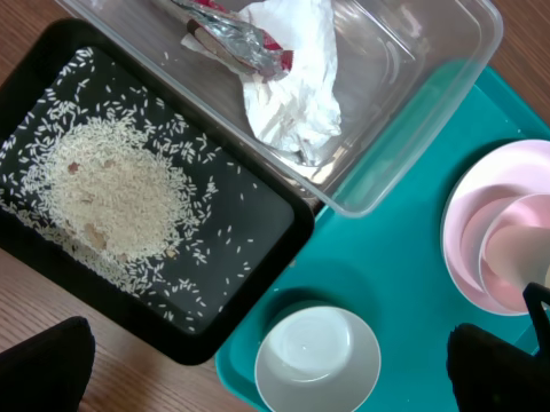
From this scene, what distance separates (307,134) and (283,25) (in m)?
0.09

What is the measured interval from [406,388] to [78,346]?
1.372ft

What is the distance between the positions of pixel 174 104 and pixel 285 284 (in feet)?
0.67

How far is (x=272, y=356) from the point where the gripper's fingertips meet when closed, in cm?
30.8

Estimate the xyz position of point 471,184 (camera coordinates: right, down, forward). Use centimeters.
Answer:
(19.9, -2.1, 37.7)

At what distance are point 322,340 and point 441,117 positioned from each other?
24.6 centimetres

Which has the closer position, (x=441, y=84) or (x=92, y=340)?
(x=92, y=340)

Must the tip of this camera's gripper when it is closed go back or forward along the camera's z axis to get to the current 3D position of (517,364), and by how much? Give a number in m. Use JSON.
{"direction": "back", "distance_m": 0.024}

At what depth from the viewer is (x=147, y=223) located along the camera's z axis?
347 millimetres

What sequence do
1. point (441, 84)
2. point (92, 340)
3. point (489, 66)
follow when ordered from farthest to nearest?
1. point (489, 66)
2. point (441, 84)
3. point (92, 340)

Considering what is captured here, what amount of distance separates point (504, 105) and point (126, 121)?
374mm

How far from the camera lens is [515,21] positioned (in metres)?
0.38

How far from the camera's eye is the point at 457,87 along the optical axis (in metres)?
0.28

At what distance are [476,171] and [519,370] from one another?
0.35m

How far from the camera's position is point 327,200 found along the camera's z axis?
0.31 meters

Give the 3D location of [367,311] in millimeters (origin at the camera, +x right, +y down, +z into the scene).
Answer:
(98, 113, 395)

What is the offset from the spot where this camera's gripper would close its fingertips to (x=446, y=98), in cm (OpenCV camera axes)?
(13.1, -11.5, 18.7)

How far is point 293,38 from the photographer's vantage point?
305mm

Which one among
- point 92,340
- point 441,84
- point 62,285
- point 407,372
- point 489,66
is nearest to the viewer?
point 92,340

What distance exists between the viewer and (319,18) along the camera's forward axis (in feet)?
0.99

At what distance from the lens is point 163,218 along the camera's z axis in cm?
34.9

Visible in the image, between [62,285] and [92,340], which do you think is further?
[62,285]

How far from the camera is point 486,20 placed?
0.888ft

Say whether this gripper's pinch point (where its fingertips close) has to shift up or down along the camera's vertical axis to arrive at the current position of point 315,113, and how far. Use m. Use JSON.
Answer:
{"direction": "up", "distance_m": 0.116}

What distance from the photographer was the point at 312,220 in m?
0.36

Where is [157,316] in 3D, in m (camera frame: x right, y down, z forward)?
(-0.115, 0.108, 0.362)

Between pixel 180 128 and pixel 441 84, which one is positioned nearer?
pixel 441 84
